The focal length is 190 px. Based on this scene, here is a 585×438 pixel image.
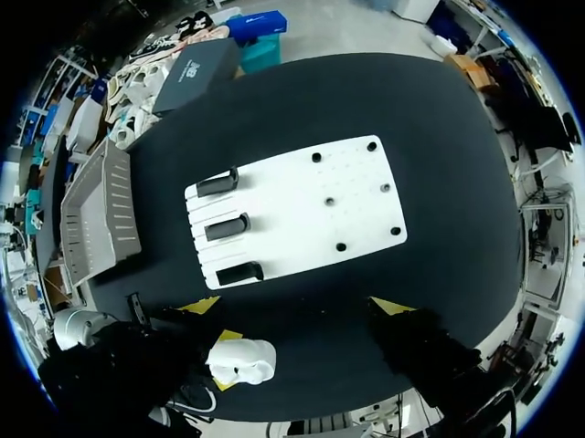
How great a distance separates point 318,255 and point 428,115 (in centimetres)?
31.3

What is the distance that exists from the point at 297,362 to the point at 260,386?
0.10 m

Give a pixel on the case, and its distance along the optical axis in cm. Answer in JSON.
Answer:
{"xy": [243, 359], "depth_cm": 10.1}

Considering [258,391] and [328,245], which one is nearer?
[328,245]

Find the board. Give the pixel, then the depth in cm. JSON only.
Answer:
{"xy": [302, 205], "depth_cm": 24.8}

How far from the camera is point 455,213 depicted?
24.2cm

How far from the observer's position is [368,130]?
0.25 meters

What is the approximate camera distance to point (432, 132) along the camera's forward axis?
0.24 m

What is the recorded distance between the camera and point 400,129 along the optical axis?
0.24m

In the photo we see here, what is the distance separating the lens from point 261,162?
24.8cm

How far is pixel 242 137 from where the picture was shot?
0.847 feet

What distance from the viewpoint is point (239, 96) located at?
256mm

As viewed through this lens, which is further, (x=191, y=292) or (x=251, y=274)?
(x=191, y=292)

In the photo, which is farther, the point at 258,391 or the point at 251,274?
the point at 258,391

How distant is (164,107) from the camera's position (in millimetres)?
395

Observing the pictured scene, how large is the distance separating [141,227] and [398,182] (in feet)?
1.46

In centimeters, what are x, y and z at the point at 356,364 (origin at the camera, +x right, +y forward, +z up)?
(10.5, 26.2, -23.5)

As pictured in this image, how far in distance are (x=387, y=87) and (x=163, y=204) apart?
438 mm

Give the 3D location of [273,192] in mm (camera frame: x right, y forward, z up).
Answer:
(-30, 249, 49)
